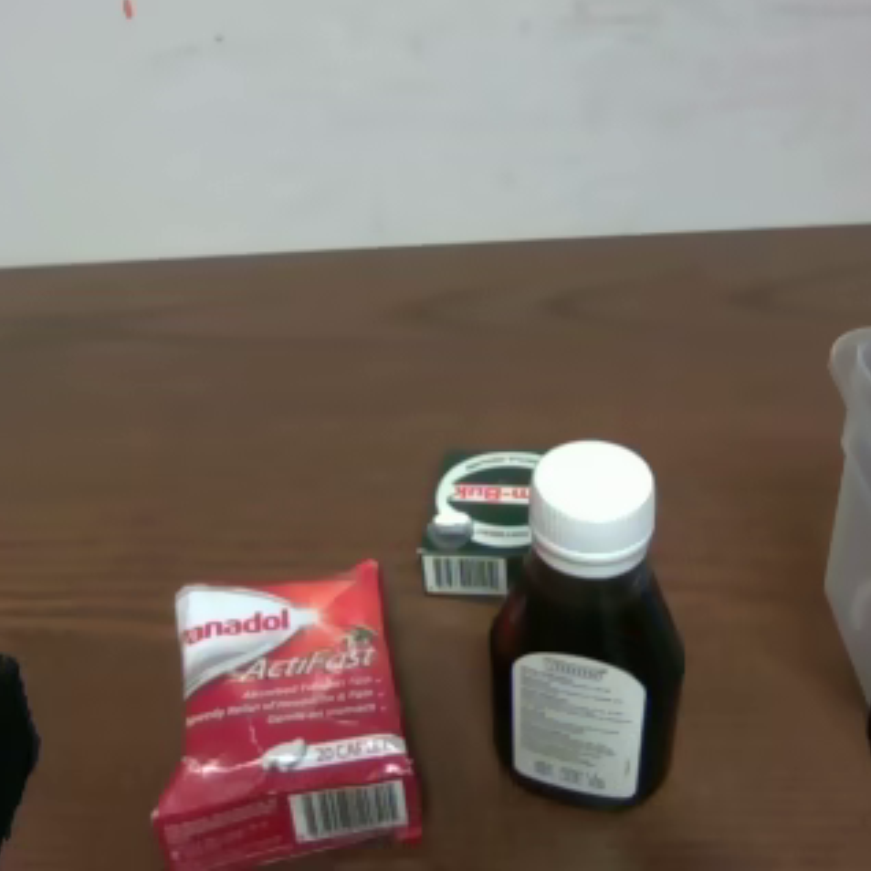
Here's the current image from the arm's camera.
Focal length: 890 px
1. Which way would you flick the red Panadol pack, right or left from the camera's view, to shrink its gap to the white cap seen at <590, 477>?
right
2. Suppose the white cap seen at <590, 477> is pushed on its left side, camera view. Does it slide toward the red Panadol pack?
no
